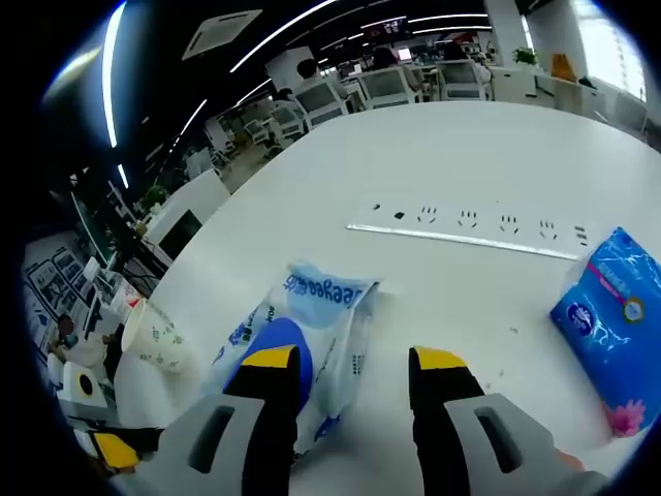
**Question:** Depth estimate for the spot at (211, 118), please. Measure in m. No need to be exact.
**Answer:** 3.61 metres

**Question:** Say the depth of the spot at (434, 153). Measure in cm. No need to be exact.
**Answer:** 31 centimetres

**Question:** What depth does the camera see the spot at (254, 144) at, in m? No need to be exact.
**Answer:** 4.05 metres

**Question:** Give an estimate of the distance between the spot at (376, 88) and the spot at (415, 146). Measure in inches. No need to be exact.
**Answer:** 86 inches

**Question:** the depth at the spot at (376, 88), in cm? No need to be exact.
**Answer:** 188 centimetres

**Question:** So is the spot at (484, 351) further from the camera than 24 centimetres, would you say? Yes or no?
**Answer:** no

